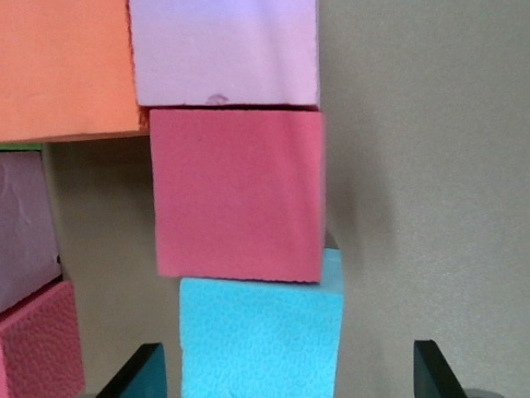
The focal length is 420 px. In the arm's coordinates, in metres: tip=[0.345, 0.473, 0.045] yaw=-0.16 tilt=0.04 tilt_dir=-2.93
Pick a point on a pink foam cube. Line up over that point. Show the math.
Pink foam cube: pixel (239, 190)
Spot straight below the gripper: (290, 347)
Error right in the image ≈ -0.015 m
Error up in the image ≈ 0.062 m
Image right, in the arm's axes = (cos(yaw), sin(yaw)) = (cos(-0.16), sin(-0.16)) = (0.987, -0.159)
Image up, in the arm's axes = (-sin(yaw), cos(yaw)) = (0.159, 0.987)
Move = error right * image right + error up * image up = -0.015 * (0.987, -0.159) + 0.062 * (0.159, 0.987) = (-0.005, 0.064) m
Target = tip + move = (0.345, 0.473) + (-0.005, 0.064) = (0.340, 0.537) m
Length of the move = sqrt((-0.005)^2 + 0.064^2) = 0.064 m
Lined up to begin with (within 0.02 m)? 0.064 >= 0.02, so no
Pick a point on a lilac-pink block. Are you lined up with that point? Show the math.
Lilac-pink block: pixel (11, 240)
Spot straight below the gripper: (290, 347)
Error right in the image ≈ -0.121 m
Error up in the image ≈ 0.039 m
Image right, in the arm's axes = (cos(yaw), sin(yaw)) = (cos(-0.16), sin(-0.16)) = (0.987, -0.159)
Image up, in the arm's axes = (-sin(yaw), cos(yaw)) = (0.159, 0.987)
Move = error right * image right + error up * image up = -0.121 * (0.987, -0.159) + 0.039 * (0.159, 0.987) = (-0.113, 0.058) m
Target = tip + move = (0.345, 0.473) + (-0.113, 0.058) = (0.232, 0.531) m
Length of the move = sqrt((-0.113)^2 + 0.058^2) = 0.127 m
Lined up (within 0.02 m)? 0.127 >= 0.02, so no
